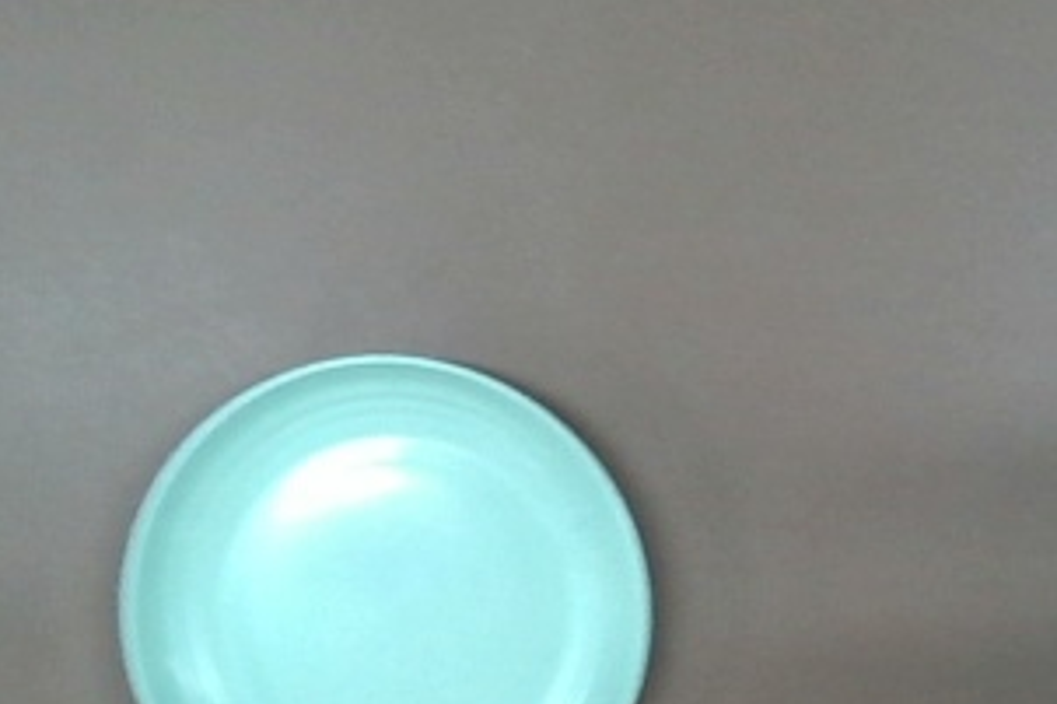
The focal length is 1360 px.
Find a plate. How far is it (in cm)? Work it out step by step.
Location: (383, 565)
Endpoints: (120, 611), (649, 611)
Size in the image = 649 − 120 = 529 px
Real size ≈ 20.0 cm
Depth = focal length × real size / size in the image = 1360 × 20.0 / 529 = 51.4 cm
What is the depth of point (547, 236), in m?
0.529
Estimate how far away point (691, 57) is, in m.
0.524
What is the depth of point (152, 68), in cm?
51.7
